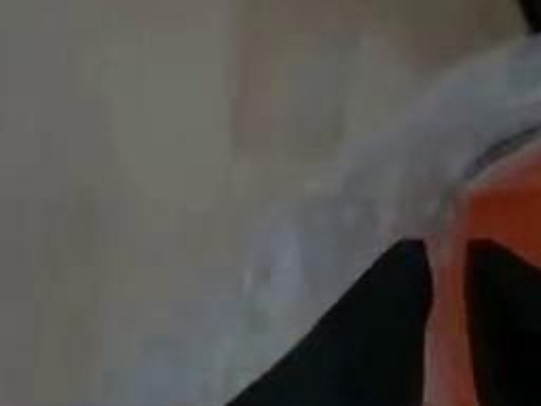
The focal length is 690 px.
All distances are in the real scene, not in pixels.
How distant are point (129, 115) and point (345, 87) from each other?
82mm

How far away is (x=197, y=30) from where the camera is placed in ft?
0.861

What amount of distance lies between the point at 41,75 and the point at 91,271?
77 millimetres

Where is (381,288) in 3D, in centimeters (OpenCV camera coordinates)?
(1.3, 1.0, 8.0)

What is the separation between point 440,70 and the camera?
246 millimetres

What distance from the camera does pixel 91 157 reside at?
27.0 cm

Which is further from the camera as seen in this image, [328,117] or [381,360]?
[328,117]

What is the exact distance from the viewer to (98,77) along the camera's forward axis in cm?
27.0

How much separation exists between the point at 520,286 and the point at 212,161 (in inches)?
7.55

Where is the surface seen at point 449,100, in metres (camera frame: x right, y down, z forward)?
(0.064, -0.036, 0.235)

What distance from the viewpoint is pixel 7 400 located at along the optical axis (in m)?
0.278

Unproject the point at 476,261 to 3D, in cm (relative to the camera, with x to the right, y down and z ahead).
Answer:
(2.7, 0.8, 8.9)

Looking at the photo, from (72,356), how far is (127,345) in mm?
21

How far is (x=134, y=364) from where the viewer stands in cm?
26.9

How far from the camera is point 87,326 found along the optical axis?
0.272m

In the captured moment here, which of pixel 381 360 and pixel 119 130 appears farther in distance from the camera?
pixel 119 130

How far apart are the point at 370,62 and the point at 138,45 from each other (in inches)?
3.49

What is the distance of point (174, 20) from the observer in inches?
10.39

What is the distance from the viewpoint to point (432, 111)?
0.240 metres

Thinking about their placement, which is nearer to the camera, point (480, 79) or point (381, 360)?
point (381, 360)
